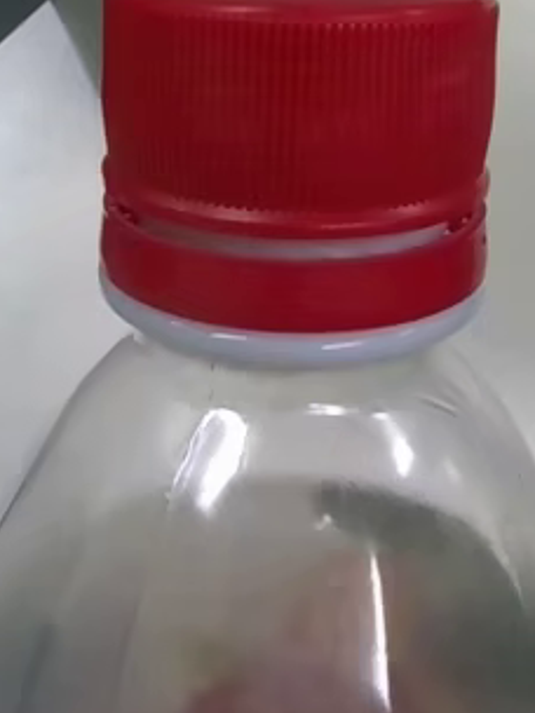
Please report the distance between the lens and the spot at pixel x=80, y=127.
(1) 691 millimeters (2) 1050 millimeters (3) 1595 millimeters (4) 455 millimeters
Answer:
4
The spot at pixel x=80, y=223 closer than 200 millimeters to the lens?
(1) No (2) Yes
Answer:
1
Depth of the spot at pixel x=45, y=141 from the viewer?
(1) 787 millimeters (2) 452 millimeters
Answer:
2
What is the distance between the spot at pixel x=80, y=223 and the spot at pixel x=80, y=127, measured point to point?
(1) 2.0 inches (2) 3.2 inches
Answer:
1
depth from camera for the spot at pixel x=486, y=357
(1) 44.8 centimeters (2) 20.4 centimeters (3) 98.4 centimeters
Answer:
1
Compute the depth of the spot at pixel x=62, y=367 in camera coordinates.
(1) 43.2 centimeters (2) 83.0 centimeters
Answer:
1
